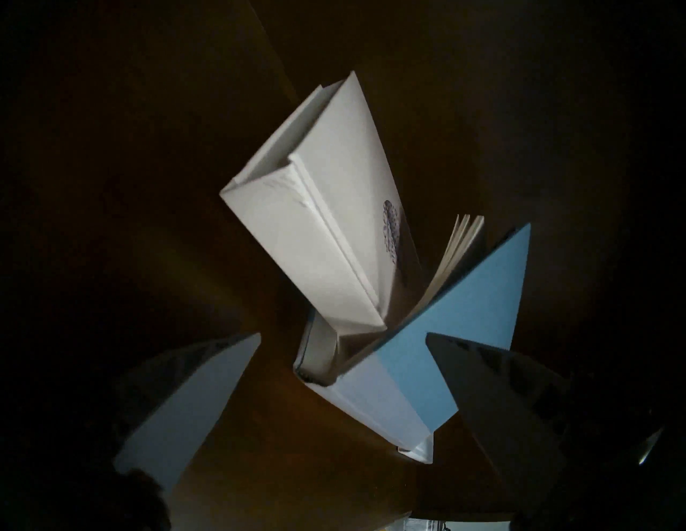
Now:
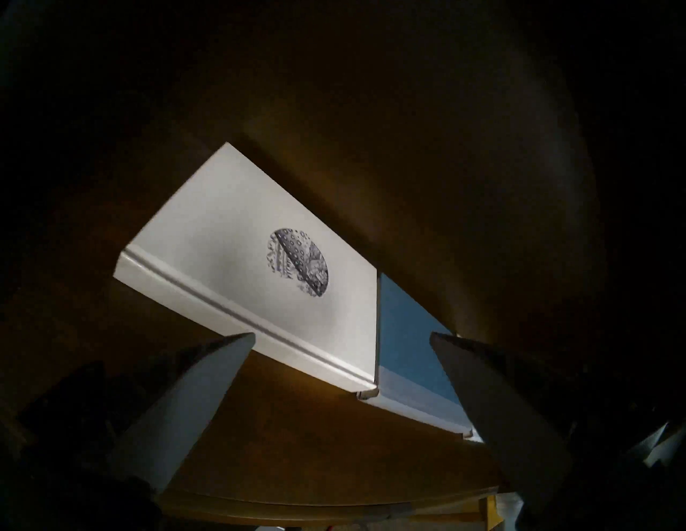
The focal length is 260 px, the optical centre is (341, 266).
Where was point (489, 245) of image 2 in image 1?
[514, 217]
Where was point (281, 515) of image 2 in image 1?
out of view
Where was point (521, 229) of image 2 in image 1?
[556, 208]
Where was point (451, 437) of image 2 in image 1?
[388, 449]
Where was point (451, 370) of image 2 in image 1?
on the gripper
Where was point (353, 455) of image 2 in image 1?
[262, 472]
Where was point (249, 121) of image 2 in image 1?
out of view
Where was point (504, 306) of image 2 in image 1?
hidden
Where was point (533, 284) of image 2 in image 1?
[528, 288]
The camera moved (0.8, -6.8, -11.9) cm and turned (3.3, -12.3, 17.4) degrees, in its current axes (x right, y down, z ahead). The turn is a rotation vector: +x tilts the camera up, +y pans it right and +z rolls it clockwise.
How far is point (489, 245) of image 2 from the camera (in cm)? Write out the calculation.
Match in image 1: (514, 217)
Lens distortion: too large to triangulate
Depth by eye ≈ 33.3 cm
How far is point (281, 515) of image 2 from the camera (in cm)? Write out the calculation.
Match in image 1: out of view, so can't triangulate
Depth by eye ≈ 16.6 cm
